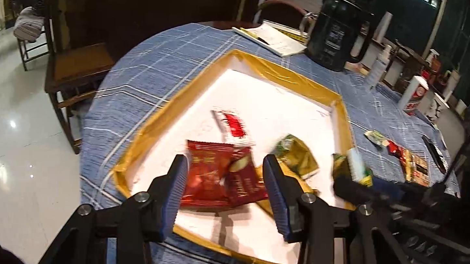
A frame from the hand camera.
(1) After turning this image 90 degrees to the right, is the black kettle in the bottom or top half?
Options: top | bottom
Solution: bottom
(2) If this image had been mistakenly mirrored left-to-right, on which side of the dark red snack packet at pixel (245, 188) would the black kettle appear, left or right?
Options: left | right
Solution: left
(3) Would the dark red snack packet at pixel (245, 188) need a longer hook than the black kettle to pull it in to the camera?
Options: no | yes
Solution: no
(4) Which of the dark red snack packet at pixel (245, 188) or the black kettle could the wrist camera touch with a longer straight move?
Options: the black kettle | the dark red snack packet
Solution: the black kettle
